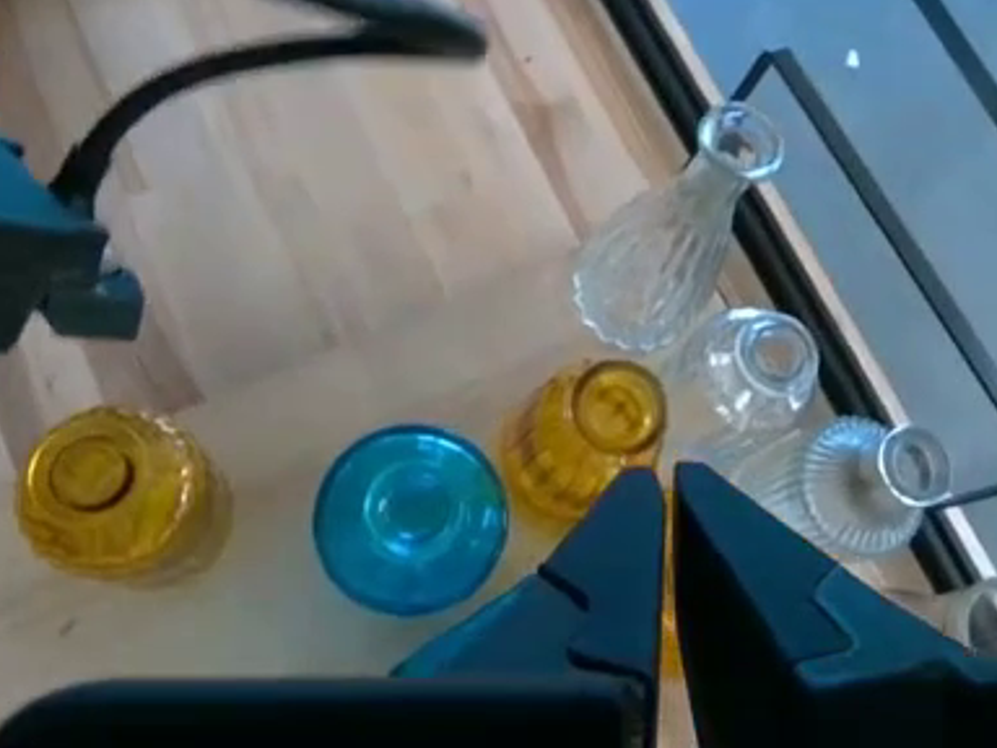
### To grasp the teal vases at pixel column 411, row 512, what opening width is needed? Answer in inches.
About 2.7 inches across.

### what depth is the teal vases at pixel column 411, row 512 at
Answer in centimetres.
Depth: 29.3 centimetres.

